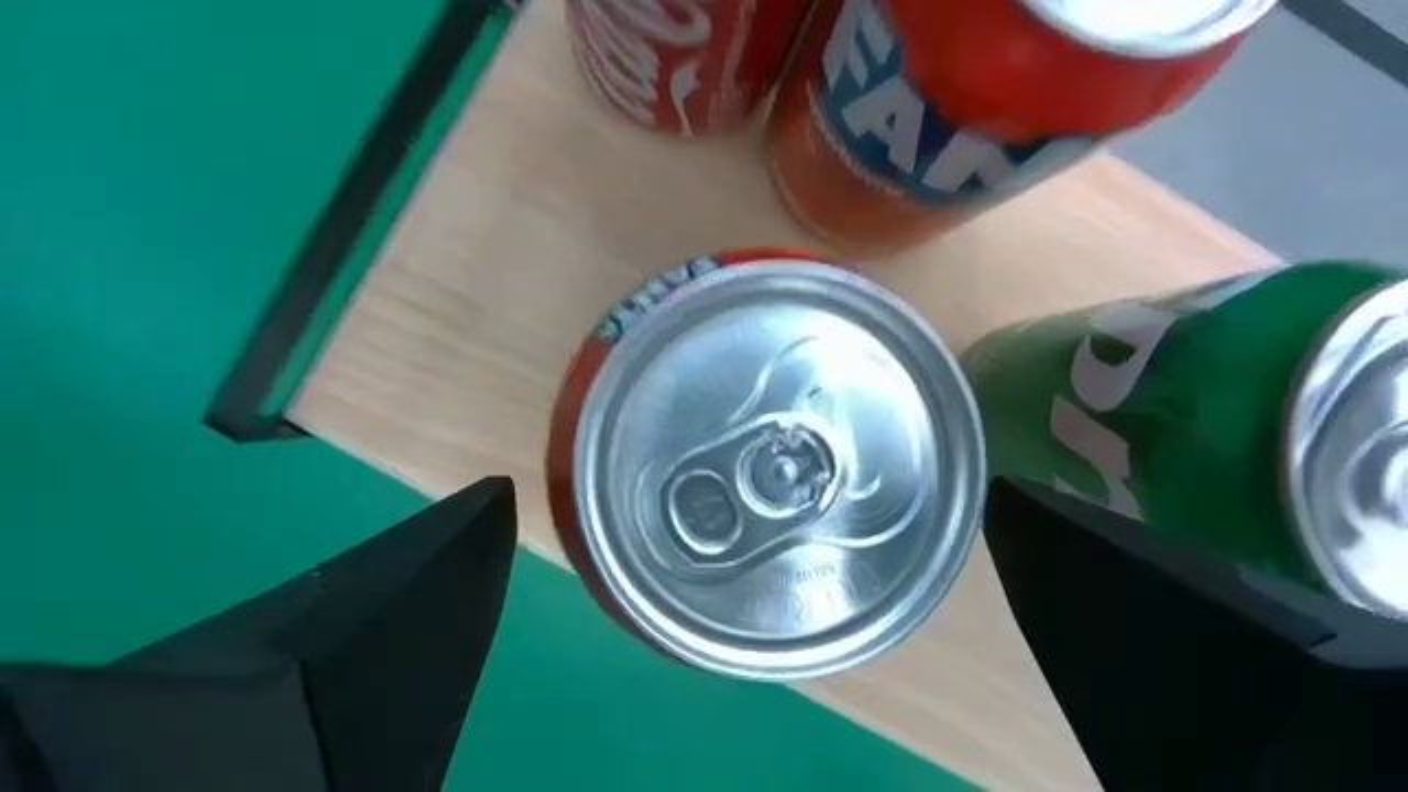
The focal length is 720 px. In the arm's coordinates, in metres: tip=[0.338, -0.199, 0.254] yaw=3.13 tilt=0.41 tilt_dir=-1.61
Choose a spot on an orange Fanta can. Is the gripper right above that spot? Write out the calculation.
Orange Fanta can: pixel (771, 485)
Going straight down, the gripper lands at: (769, 512)
Offset right in the picture ~ -0.001 m
Offset up in the picture ~ 0.005 m
Picture right, in the arm's axes = (cos(yaw), sin(yaw)) = (cos(3.13), sin(3.13)) = (-1.000, 0.012)
Picture up, in the arm's axes = (-sin(yaw), cos(yaw)) = (-0.012, -1.000)
Move = offset right * picture right + offset up * picture up = -0.001 * (-1.000, 0.012) + 0.005 * (-0.012, -1.000) = (0.001, -0.005) m
Target = tip + move = (0.338, -0.199) + (0.001, -0.005) = (0.339, -0.204) m
Length of the move = sqrt(0.001**2 + (-0.005)**2) = 0.005 m
Lined up (within 0.02 m)? 0.005 < 0.02, so yes
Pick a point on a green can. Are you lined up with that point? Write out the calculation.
Green can: pixel (1200, 443)
Going straight down, the gripper lands at: (769, 512)
Offset right in the picture ~ 0.067 m
Offset up in the picture ~ 0.011 m
Picture right, in the arm's axes = (cos(yaw), sin(yaw)) = (cos(3.13), sin(3.13)) = (-1.000, 0.012)
Picture up, in the arm's axes = (-sin(yaw), cos(yaw)) = (-0.012, -1.000)
Move = offset right * picture right + offset up * picture up = 0.067 * (-1.000, 0.012) + 0.011 * (-0.012, -1.000) = (-0.067, -0.010) m
Target = tip + move = (0.338, -0.199) + (-0.067, -0.010) = (0.271, -0.209) m
Length of the move = sqrt((-0.067)**2 + (-0.010)**2) = 0.068 m
Lined up (within 0.02 m)? 0.068 >= 0.02, so no
